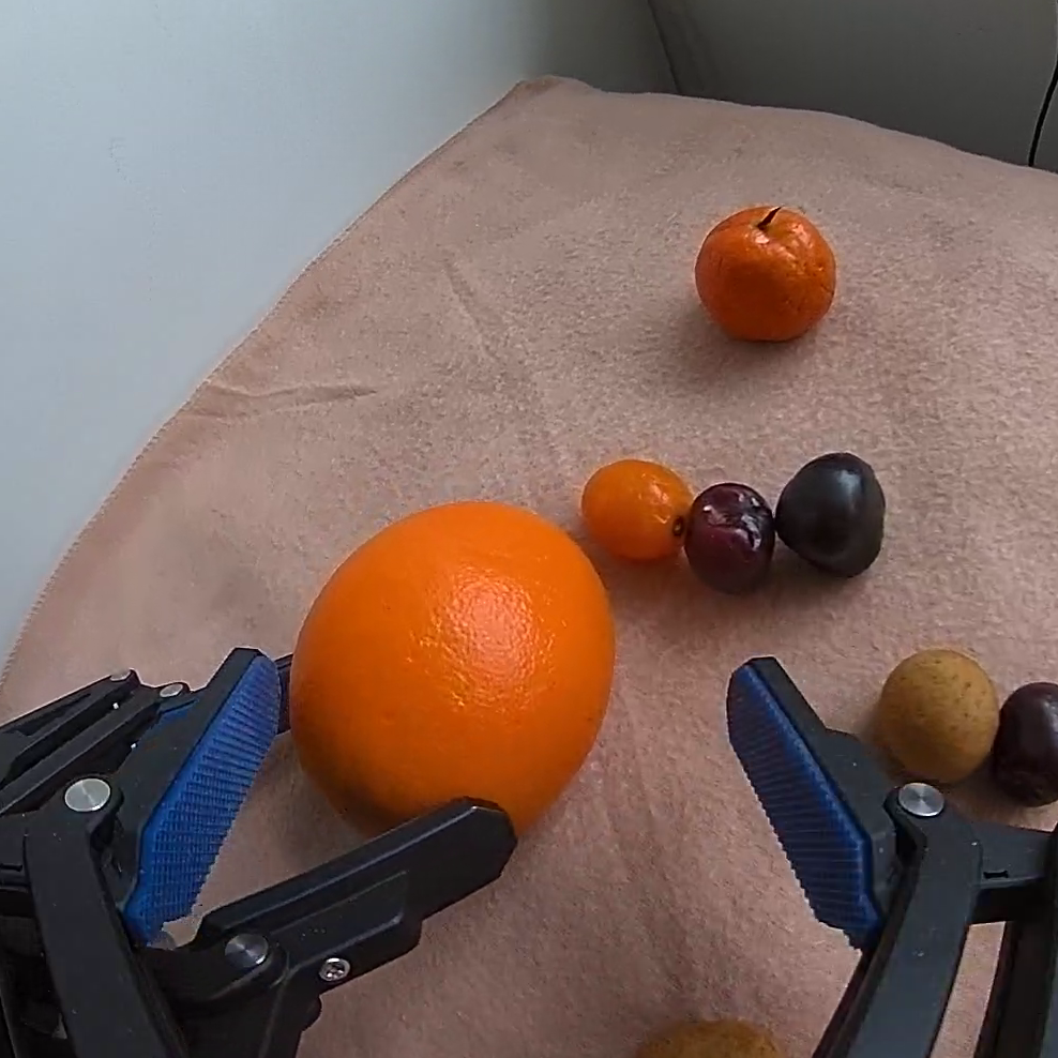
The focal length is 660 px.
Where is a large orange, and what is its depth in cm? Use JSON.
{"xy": [454, 652], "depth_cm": 10.9}
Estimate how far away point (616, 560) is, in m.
0.164
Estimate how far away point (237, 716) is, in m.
0.094
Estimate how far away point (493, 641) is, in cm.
11.0
